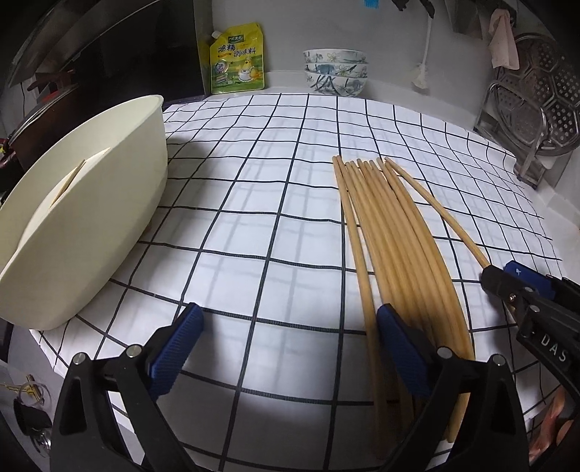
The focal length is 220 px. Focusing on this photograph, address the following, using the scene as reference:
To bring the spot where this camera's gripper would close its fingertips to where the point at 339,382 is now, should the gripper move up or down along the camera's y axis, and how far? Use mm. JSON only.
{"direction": "down", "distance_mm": 34}

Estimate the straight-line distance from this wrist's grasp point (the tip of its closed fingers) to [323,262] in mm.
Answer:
32

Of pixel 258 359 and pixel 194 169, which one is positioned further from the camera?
pixel 194 169

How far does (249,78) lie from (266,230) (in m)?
0.427

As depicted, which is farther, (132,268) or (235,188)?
(235,188)

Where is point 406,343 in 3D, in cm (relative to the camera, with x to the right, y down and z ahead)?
(4.8, 4.1, 7.6)

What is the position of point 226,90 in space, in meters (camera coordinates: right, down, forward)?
(-0.144, -0.346, 0.402)

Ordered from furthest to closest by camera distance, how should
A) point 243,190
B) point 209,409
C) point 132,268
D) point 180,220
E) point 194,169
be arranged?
1. point 194,169
2. point 243,190
3. point 180,220
4. point 132,268
5. point 209,409

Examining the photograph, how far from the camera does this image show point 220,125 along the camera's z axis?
26.9cm

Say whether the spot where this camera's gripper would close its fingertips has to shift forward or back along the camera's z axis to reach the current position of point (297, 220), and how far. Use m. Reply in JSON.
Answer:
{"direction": "forward", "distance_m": 0.028}

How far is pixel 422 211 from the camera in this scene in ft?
0.549

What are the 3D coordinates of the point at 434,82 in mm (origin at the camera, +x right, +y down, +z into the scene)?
(333, -370, 327)

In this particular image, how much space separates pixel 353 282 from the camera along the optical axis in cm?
12.8

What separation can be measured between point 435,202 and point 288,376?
18.8 cm

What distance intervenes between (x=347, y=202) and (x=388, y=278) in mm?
69

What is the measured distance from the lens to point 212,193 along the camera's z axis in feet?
0.585

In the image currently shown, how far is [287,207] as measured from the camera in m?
0.166

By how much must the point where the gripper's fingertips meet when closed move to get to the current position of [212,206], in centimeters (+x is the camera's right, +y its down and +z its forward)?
(-6.1, -6.4, 3.7)

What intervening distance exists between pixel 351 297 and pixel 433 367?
6.7 cm

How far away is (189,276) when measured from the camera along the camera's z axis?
12.9cm

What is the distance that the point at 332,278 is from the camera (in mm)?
130

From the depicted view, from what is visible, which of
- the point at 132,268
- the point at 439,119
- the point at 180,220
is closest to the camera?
the point at 132,268

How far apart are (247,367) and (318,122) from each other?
0.947 feet

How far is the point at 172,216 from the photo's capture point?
0.162 m

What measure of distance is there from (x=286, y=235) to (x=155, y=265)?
0.310ft

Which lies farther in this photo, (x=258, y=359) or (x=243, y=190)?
(x=243, y=190)

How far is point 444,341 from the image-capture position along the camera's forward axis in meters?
0.098
